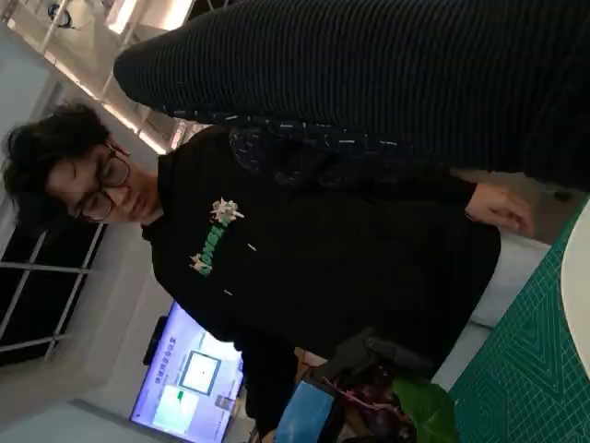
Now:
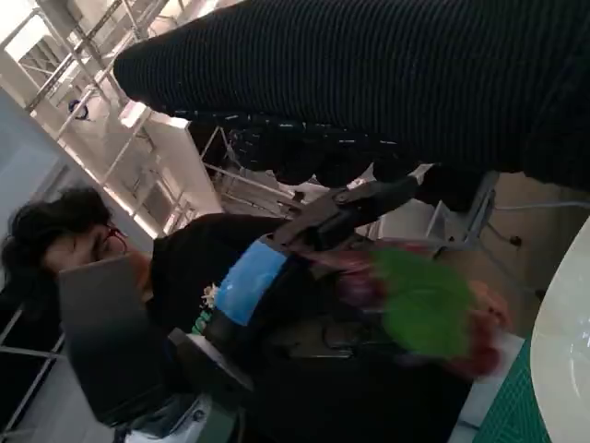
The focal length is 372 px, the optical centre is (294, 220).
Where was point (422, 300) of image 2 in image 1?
moved
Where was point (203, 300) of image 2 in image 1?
[212, 215]
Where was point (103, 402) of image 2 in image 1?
moved
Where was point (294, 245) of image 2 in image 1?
moved
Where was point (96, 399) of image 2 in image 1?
moved
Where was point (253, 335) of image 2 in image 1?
moved
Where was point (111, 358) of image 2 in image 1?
moved
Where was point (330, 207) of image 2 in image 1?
hidden
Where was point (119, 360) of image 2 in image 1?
moved
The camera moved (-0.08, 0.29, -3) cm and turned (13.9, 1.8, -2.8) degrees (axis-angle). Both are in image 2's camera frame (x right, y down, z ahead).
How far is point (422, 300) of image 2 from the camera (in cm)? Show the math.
Same point in image 1: it moved, so can't triangulate
Depth by eye ≈ 20.5 cm
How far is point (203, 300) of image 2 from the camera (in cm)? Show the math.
Same point in image 1: (212, 215)
Lens distortion: small
Without the rotation = (212, 215) rotated by (-13.9, -1.8, 2.8) degrees = (195, 303)
Shift in x = 195 - 203 = -8 px, too small to triangulate
Depth by eye ≈ 56.8 cm
